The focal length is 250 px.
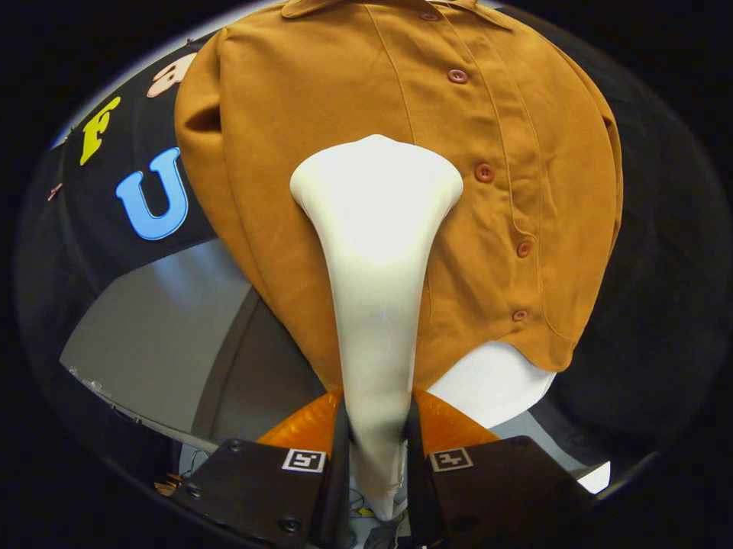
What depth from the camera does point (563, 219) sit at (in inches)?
6.60

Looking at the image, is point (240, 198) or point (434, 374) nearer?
point (240, 198)

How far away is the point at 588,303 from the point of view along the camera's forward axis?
0.195m

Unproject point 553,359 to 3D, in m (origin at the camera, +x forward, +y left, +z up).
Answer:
(0.227, -0.228, -0.118)

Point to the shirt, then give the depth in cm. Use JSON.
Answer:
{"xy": [455, 130], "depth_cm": 14.4}

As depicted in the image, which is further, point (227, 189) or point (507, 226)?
point (507, 226)

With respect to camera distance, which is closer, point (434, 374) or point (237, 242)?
point (237, 242)

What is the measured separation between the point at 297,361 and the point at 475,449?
0.656 ft

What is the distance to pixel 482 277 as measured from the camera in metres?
0.196

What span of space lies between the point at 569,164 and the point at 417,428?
0.253m

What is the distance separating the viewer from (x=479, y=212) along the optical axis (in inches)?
6.82

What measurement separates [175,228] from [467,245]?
830 mm

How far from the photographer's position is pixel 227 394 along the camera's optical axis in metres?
0.114

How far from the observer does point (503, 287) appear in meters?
0.199

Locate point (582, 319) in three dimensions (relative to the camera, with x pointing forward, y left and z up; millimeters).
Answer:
(201, -245, -56)

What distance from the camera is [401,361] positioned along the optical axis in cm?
11.1

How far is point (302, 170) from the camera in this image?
14.0 cm

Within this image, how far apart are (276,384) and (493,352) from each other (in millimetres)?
230

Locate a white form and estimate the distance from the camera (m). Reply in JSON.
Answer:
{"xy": [489, 380], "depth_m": 0.272}

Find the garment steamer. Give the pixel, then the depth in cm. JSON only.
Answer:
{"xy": [376, 259], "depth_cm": 11.1}
